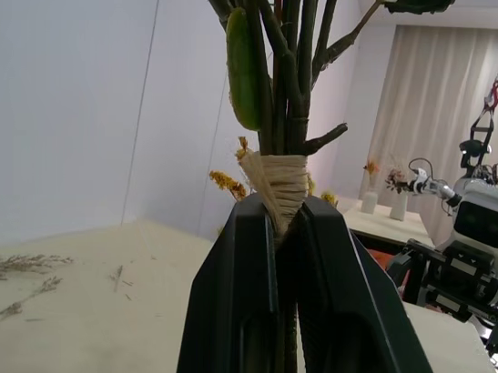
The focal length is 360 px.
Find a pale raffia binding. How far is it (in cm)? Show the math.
Location: (276, 186)
Edges: (260, 195), (307, 173)
Apparent size = sqrt((307 - 260)^2 + (195 - 173)^2) = 52 px
Physical size ≈ 1.2 cm
Distance from the camera = focal length * physical size / apparent size = 360 * 1.2 / 52 = 8.3 cm
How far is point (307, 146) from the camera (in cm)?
9.4
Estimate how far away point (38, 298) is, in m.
0.418
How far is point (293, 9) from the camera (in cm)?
8.8
